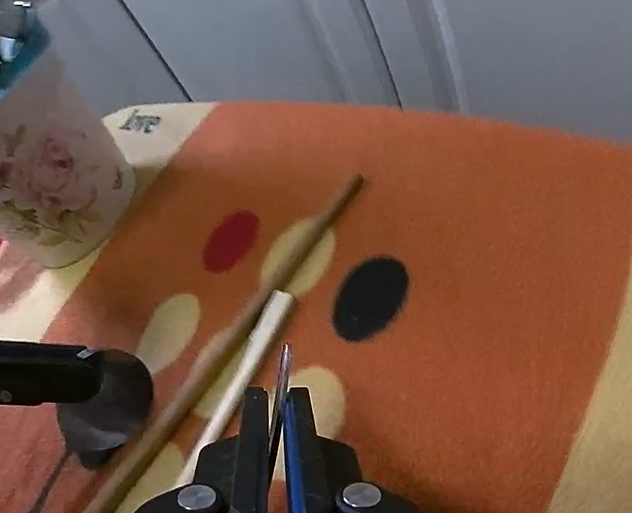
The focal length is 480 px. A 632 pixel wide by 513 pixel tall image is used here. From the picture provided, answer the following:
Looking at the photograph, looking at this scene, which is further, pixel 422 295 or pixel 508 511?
pixel 422 295

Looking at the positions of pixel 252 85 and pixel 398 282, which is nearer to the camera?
pixel 398 282

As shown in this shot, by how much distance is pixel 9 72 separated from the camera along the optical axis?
189mm

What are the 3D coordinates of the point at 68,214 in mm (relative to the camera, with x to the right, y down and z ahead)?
(-141, -26, 246)

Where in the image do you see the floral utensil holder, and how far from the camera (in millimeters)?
(36, 174), 220 millimeters

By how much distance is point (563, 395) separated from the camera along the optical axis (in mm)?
130

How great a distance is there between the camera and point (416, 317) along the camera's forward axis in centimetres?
16.6

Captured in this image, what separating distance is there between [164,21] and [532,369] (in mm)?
768

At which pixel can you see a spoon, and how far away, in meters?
(113, 414), 0.174 meters

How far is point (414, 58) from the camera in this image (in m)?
0.528

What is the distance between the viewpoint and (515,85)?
0.473 meters

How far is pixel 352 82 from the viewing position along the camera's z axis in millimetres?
616

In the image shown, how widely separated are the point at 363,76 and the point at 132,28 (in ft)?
1.445

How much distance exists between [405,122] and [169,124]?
0.181 metres

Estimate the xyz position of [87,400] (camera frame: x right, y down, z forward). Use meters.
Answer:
(-0.092, 0.059, 0.171)

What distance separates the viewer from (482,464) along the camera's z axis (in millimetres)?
127

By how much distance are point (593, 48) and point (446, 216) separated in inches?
13.60

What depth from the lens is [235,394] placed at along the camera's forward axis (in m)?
0.170

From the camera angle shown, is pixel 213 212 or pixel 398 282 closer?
pixel 398 282
